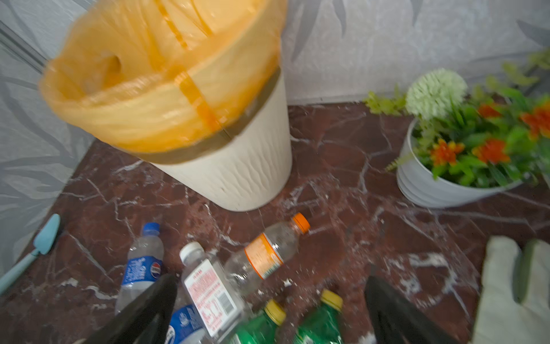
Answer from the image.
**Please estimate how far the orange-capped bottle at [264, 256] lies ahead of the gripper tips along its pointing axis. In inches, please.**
Still 6.2 inches.

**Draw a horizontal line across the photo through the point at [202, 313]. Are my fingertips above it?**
Yes.

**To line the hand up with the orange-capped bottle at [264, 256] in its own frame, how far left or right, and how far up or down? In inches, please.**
The alignment correction needed for the orange-capped bottle at [264, 256] in the gripper's own frame is 0.1 inches to the left and 6.3 inches down.

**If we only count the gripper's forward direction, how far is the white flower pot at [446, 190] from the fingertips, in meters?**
The white flower pot at [446, 190] is 0.150 meters ahead.

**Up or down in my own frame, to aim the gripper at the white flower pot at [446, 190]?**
In the gripper's own frame, the vertical direction toward the white flower pot at [446, 190] is down.

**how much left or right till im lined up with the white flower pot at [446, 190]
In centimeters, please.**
About 23.4 centimeters to the right.

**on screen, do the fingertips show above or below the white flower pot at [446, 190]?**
In the image, the fingertips are below the white flower pot at [446, 190].

